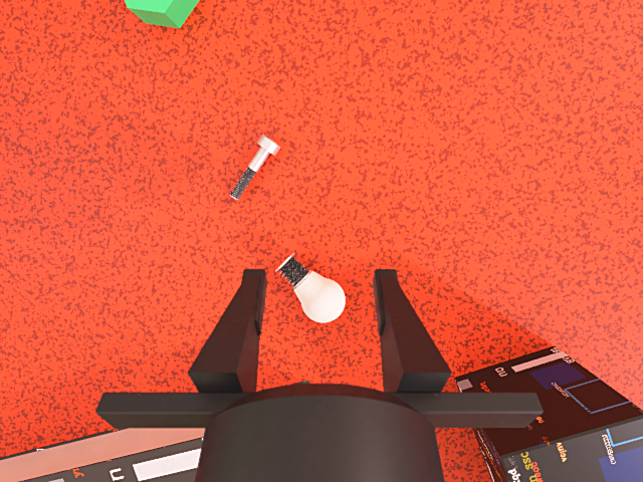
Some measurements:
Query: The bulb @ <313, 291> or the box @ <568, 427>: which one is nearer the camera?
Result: That would be the box.
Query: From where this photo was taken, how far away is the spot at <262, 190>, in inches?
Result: Estimated at 8.0 inches.
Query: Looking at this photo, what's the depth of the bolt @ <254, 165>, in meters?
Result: I'd estimate 0.194 meters.
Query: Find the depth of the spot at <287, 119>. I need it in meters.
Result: About 0.198 meters from the camera.
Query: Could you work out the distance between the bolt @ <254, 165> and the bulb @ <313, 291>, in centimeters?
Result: Around 7.2 centimeters, point to point.
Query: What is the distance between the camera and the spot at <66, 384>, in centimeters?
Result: 22.6 centimeters or so.
